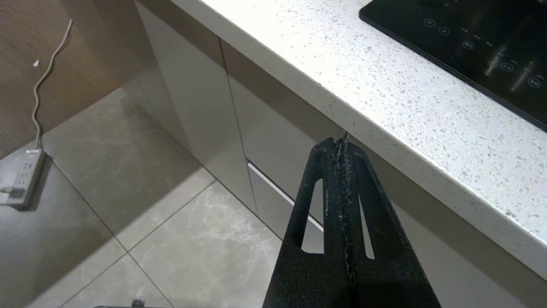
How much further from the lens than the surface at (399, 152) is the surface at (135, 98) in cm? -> 95.9 cm
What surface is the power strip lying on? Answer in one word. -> Floor
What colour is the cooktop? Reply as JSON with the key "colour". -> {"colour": "black"}
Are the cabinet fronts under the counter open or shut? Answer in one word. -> Shut
